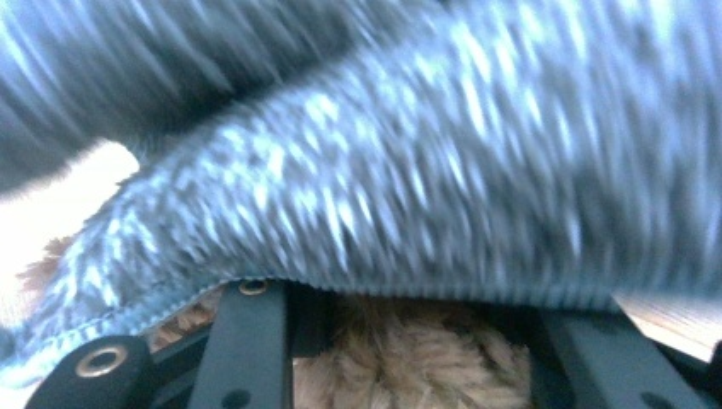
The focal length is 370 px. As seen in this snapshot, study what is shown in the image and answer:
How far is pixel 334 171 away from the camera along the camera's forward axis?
7.5 cm

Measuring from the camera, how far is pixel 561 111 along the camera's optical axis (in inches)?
2.90

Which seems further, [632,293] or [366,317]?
[366,317]

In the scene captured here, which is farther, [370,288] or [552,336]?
[370,288]

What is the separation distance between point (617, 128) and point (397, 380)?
66mm

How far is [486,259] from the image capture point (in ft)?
0.250

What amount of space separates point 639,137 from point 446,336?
0.179 ft

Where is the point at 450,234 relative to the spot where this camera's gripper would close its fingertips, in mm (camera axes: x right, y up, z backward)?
(9, 0, 37)

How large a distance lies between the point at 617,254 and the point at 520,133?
0.097 ft

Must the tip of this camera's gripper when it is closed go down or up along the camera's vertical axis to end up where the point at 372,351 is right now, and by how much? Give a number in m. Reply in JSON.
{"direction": "down", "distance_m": 0.025}

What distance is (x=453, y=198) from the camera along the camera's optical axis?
2.85 inches

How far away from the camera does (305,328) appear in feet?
0.256

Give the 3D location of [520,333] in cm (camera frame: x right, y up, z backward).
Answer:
(3.2, -2.6, -7.4)

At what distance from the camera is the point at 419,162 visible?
2.86 inches

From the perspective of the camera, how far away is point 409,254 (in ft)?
0.254

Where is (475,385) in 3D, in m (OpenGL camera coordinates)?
(0.022, -0.034, -0.070)

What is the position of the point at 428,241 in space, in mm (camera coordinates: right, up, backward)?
(14, -8, -76)

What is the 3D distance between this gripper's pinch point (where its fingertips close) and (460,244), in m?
0.039

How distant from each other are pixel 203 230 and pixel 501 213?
59mm

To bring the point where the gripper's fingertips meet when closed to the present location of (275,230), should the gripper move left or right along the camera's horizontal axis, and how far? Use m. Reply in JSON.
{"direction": "left", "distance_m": 0.027}

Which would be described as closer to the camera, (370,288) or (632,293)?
(632,293)

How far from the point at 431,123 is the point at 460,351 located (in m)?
0.046

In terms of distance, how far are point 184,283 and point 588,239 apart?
0.081 metres

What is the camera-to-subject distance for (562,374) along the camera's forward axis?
6.2 centimetres

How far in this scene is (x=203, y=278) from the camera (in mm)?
76
